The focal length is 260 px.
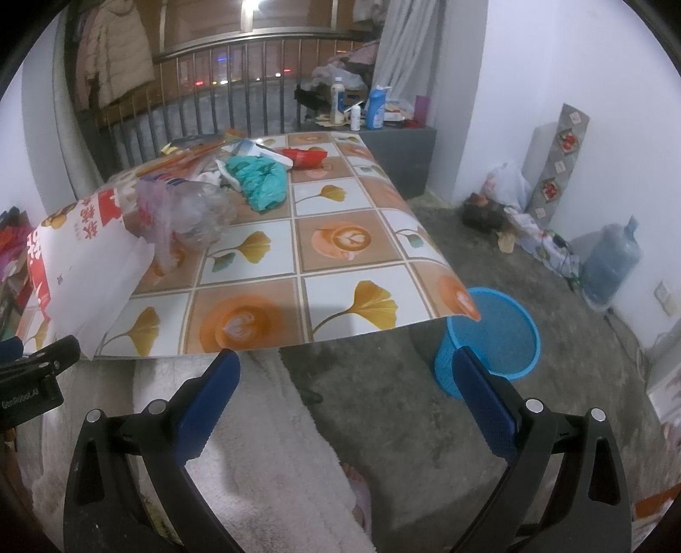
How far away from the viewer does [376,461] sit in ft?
1.671

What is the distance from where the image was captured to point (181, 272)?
0.233 m

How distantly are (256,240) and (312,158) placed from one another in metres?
0.188

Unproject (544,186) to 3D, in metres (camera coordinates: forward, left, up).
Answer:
(1.065, -1.067, 0.508)

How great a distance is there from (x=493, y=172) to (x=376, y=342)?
1206mm

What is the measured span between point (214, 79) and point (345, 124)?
1635 millimetres

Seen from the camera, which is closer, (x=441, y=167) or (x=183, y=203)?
(x=183, y=203)

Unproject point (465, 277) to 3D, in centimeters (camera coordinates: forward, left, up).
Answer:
(95.7, -46.1, 1.2)

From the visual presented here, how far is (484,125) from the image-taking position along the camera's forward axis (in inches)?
41.09

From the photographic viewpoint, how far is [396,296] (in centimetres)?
22.3

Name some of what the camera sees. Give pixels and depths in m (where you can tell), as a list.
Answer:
- white bag [507,183]: 1.212 m
- crumpled clear plastic bottle [192,213]
- ginkgo-patterned cover [341,281]: 0.234 m
- small red wrapper [304,158]: 0.377 m
- teal plastic bag [260,179]: 0.294 m
- red-and-white paper bag [72,230]

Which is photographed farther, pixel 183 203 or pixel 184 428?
pixel 183 203

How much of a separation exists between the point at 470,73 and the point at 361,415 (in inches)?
58.27

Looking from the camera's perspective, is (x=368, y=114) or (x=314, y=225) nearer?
(x=314, y=225)

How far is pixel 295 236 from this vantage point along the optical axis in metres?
0.279

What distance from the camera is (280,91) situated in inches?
71.70

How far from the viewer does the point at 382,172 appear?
449 mm

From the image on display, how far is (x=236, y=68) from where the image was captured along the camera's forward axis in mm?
1540
